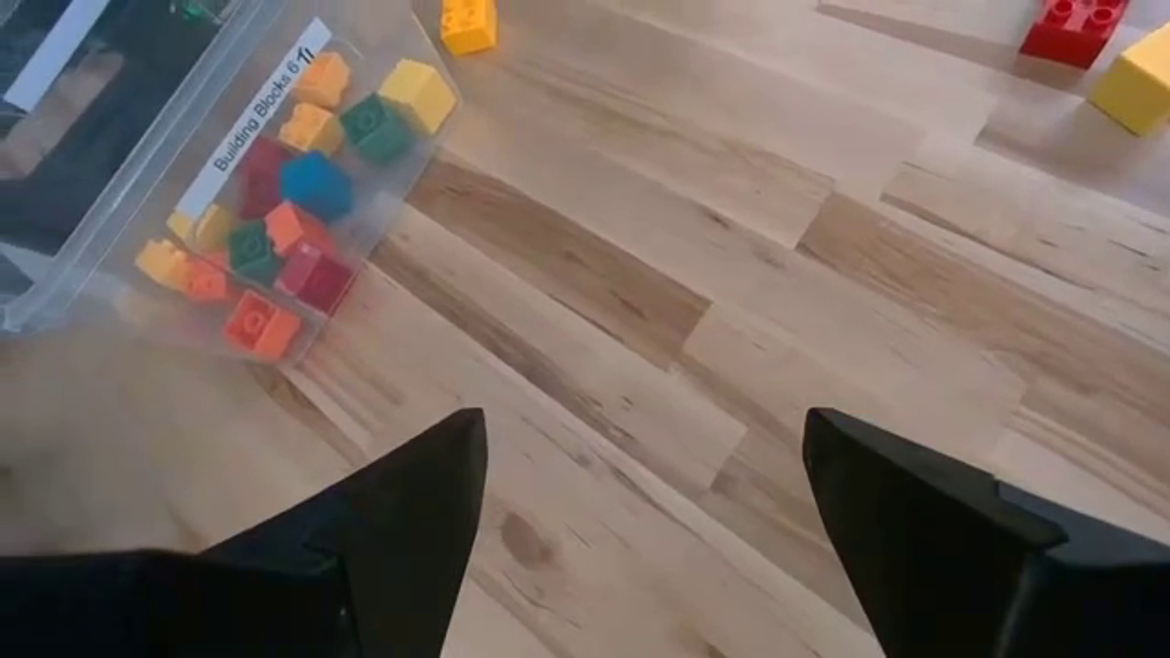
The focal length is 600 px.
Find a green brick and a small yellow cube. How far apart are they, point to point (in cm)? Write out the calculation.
Green brick: pixel (379, 136), depth ≈ 34.8 cm
Small yellow cube: pixel (311, 130), depth ≈ 31.4 cm
Difference in the image plane ≈ 2.5 cm
Depth difference = 34.8 - 31.4 = 3.4 cm
Total distance = sqrt(difference in the image plane^2 + depth difference^2) = sqrt(2.5^2 + 3.4^2) = 4.2 cm
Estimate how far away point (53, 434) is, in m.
0.412
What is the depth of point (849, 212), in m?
0.298
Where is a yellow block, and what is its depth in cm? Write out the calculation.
Pixel: (415, 90)
Opposite edges: (402, 113), (440, 73)
Span in the image = sqrt((440 - 402)^2 + (113 - 73)^2) = 55 px
Physical span ≈ 3.5 cm
Depth = focal length * physical span / span in the image = 600 * 3.5 / 55 = 38.2 cm
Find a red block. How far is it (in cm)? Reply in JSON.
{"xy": [1053, 44], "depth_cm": 28.5}
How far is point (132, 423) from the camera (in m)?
0.394
